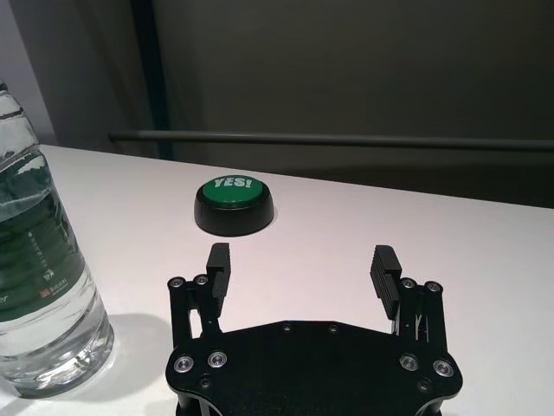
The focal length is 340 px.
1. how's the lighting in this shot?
The tabletop is brightly lit while the background is dark.
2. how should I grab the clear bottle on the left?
Grip gently around the body, keep it upright
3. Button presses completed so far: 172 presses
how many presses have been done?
172 presses
4. Please report how much more distance separates the camera from the surface at column 242, row 142 than from the surface at column 34, row 360.
61.6 centimeters
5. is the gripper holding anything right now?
No, it's empty
